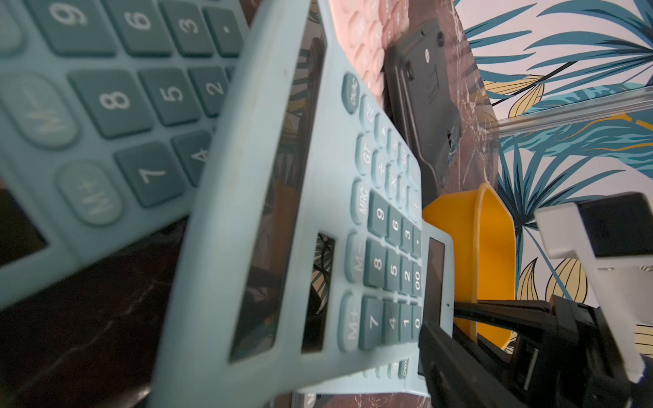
Operator: I'm aiming for the outer blue calculator at <116, 72>: left or right from here?
Robot: Left.
Operator: Tell me the gap between the fingertips and the light blue calculator at <334, 285>.
Robot: 2.7cm.
